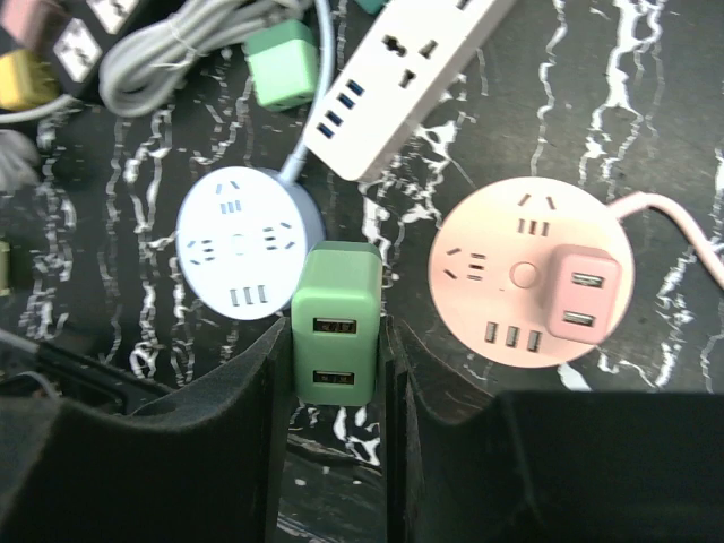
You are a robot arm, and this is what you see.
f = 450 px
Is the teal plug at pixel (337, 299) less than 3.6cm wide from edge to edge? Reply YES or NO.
YES

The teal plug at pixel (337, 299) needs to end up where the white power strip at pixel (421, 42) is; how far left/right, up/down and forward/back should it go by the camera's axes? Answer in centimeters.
4.0cm to the right, 13.7cm up and 12.1cm forward

